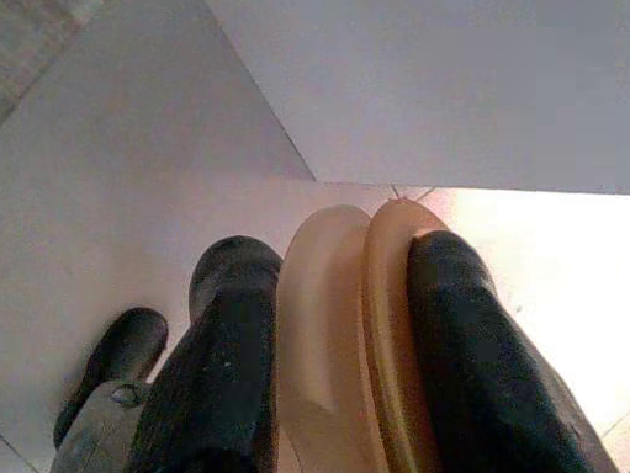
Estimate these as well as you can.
**What's farther from the viewpoint: the spot at pixel x=615, y=89 or the spot at pixel x=173, y=129? Answer in a sentence.**
Of the spot at pixel x=615, y=89 and the spot at pixel x=173, y=129, the one farther from the camera is the spot at pixel x=173, y=129.

**camera to the spot at pixel x=575, y=91 distance pls
Answer in a sentence.**
The camera sees the spot at pixel x=575, y=91 at a depth of 222 millimetres.

**which one is more distant the spot at pixel x=116, y=60 or the spot at pixel x=585, y=330
Answer in a sentence.**
Of the spot at pixel x=116, y=60 and the spot at pixel x=585, y=330, the more remote from the camera is the spot at pixel x=585, y=330.

**Which one is more in the foreground, the spot at pixel x=241, y=161 or the spot at pixel x=374, y=242? Answer in a sentence.**
Comparing how far the spot at pixel x=241, y=161 and the spot at pixel x=374, y=242 are from the camera, the nearer is the spot at pixel x=374, y=242.

**How far is the spot at pixel x=585, y=330 to the spot at pixel x=615, y=89? Answer in a sentence.**
The distance of the spot at pixel x=585, y=330 from the spot at pixel x=615, y=89 is about 762 millimetres.

